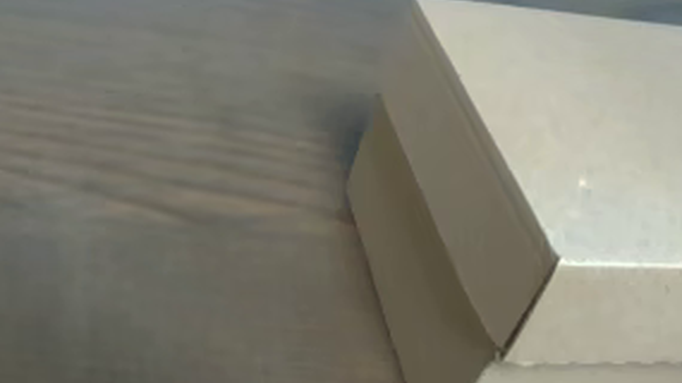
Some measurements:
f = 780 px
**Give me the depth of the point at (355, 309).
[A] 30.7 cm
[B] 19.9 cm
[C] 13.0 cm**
[A]

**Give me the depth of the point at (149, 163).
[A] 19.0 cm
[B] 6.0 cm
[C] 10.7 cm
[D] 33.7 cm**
[D]

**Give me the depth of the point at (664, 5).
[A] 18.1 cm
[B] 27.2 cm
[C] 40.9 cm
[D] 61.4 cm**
[D]

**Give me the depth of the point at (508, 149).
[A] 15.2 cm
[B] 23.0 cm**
[B]

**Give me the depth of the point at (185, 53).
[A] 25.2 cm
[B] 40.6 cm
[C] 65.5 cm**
[B]

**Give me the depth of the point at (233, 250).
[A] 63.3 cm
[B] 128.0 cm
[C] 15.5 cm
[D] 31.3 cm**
[D]

